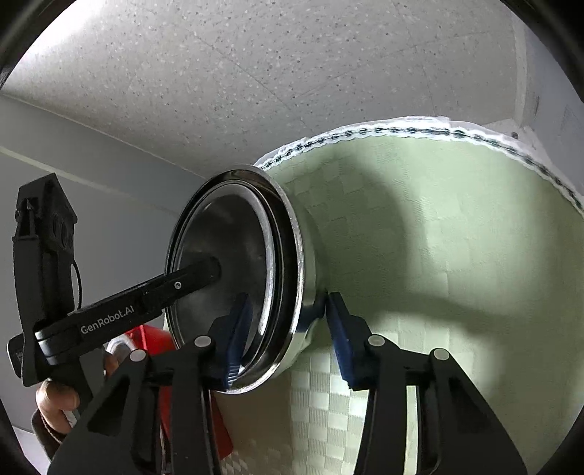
Identify whichever of pixel (382, 268) and pixel (242, 76) lies farther from the camera. Answer: Pixel (242, 76)
So how far away from us is pixel (324, 204) in this picture? Answer: 0.167 metres
Give me the range from the camera to pixel (286, 64). Answer: 0.648 metres
Looking at this photo, would you say pixel (184, 122) is nearer to the camera than pixel (157, 84)? True or false? Answer: False
So how far away from us is pixel (95, 230) in this picture? Answer: 0.743 metres
